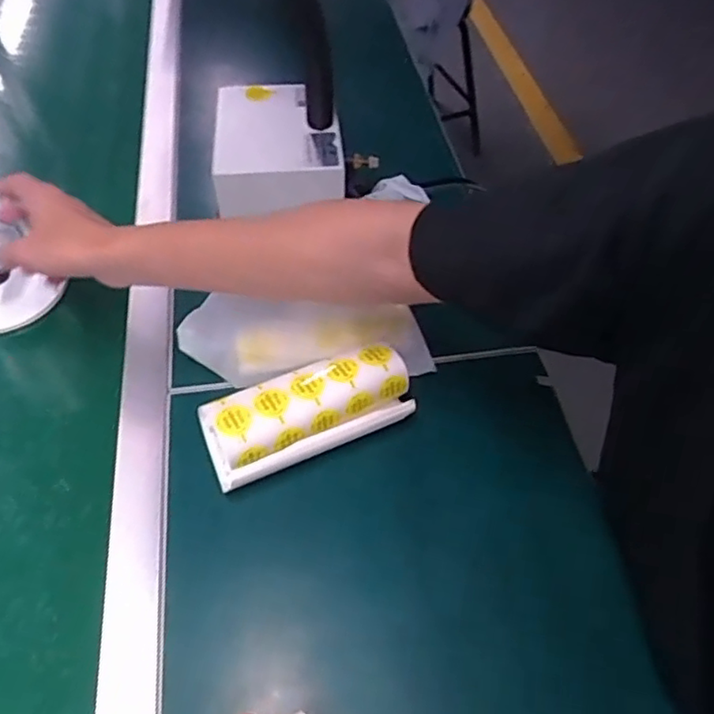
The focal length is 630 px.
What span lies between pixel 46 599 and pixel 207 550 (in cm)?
11.8

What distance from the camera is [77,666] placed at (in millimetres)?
427

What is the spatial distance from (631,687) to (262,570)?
0.27m

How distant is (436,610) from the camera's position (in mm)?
471

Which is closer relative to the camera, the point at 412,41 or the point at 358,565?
the point at 358,565

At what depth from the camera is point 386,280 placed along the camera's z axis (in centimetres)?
44.3

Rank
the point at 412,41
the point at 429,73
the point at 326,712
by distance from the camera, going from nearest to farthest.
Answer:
the point at 326,712
the point at 412,41
the point at 429,73

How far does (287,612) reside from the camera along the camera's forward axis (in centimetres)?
46.1

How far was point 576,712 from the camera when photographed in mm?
420

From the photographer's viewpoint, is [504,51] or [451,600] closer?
[451,600]

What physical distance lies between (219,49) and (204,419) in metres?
0.75

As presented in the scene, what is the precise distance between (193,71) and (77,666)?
3.009 feet

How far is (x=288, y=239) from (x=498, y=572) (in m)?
0.30

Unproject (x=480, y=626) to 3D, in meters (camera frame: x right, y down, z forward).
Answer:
(0.092, 0.200, 0.463)

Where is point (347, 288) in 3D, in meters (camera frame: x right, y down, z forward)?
(-0.007, -0.050, 0.454)

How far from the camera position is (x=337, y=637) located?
45.4 centimetres

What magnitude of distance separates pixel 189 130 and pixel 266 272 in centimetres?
66.7

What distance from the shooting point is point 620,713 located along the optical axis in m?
0.42

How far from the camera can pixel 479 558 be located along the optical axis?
19.45 inches

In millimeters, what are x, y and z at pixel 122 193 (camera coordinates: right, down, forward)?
(-756, -525, 2012)

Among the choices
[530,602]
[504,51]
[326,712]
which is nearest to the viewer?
[326,712]

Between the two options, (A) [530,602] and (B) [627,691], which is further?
(A) [530,602]

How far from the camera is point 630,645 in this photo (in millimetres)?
444
